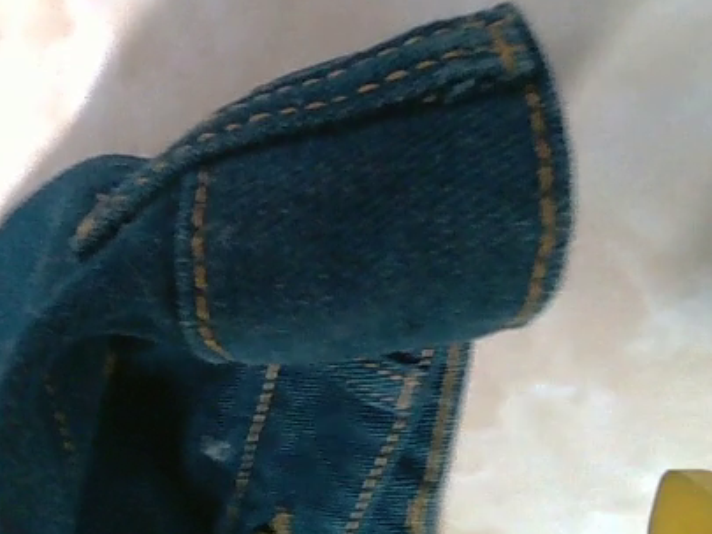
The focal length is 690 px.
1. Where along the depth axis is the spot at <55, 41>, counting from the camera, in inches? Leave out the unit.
8.8
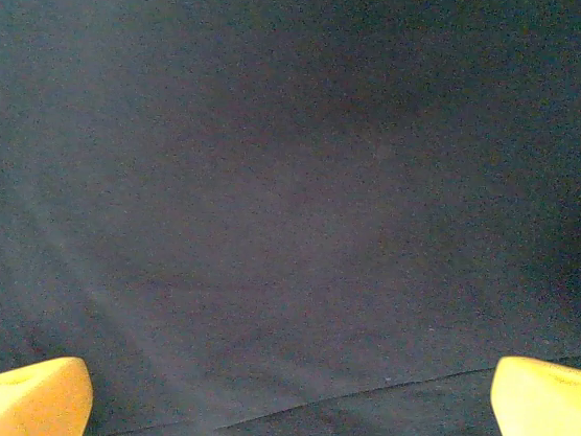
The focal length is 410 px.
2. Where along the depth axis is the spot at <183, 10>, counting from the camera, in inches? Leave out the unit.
6.8
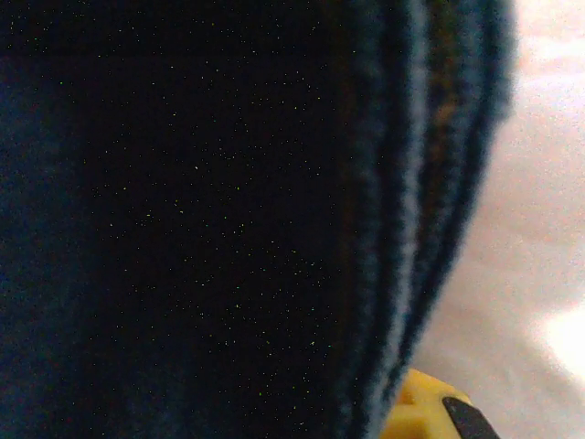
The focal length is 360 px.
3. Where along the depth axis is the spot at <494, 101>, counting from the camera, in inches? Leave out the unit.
3.0
